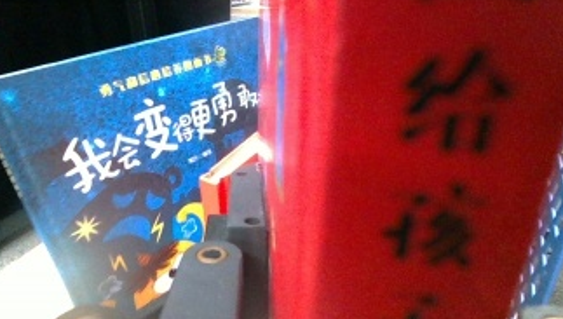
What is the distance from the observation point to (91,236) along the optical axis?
0.760 ft

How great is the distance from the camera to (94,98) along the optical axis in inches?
8.80

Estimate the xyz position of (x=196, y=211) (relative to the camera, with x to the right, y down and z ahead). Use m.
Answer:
(-0.068, 0.042, 0.294)

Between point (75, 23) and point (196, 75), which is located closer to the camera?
point (196, 75)

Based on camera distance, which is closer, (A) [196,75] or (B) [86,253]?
(B) [86,253]

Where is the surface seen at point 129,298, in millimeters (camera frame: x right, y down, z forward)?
(-109, 100, 258)

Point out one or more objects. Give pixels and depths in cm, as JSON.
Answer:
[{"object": "blue picture book", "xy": [143, 173], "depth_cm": 25.5}]

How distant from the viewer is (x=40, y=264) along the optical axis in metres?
0.451

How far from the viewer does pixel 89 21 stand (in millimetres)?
1288

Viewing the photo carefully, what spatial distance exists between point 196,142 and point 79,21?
48.81 inches

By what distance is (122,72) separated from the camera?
0.235m

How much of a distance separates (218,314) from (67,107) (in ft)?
0.649

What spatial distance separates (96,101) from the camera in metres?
0.225

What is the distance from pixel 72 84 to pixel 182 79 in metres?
0.078

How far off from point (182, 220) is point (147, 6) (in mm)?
1362

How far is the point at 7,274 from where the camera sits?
1.428ft

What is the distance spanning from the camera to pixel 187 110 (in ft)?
0.909

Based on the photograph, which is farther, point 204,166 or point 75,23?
point 75,23
